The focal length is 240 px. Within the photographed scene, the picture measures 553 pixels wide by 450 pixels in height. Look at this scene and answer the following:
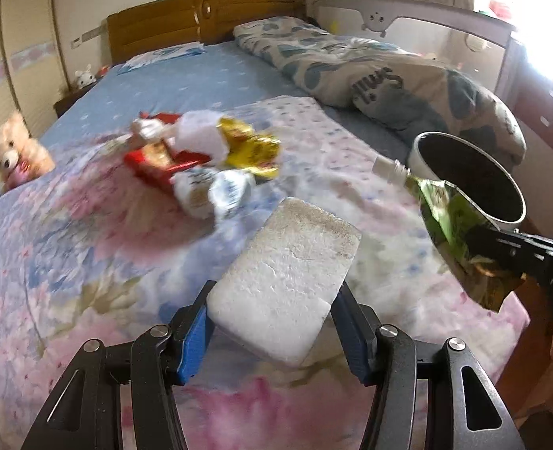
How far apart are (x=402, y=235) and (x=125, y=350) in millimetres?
221

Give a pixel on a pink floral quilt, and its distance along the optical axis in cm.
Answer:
(67,231), 21.5 cm

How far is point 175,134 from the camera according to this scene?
0.828 feet

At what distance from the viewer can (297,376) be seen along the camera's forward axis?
132 mm

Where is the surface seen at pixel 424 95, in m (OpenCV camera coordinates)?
(0.323, -0.280, 0.406)

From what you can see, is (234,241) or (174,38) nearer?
(234,241)

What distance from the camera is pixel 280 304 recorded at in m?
0.096

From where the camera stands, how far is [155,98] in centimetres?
73.6

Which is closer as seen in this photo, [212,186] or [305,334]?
[305,334]

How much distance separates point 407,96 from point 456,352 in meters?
0.533

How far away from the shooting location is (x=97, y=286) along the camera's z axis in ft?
0.561

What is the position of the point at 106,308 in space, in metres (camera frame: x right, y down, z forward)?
(-0.139, 0.069, 0.158)

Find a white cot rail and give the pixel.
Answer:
[413, 12]

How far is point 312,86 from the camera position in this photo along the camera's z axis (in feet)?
2.044

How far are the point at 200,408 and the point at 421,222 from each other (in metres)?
0.244

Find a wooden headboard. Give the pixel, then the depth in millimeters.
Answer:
[206,17], 1452 millimeters

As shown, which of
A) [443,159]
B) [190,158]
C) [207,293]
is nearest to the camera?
[207,293]

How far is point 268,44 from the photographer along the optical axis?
1.016 m

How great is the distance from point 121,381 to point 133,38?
7.930 ft

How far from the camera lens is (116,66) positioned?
4.693 ft

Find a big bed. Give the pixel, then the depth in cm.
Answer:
(214,76), 86.7 cm
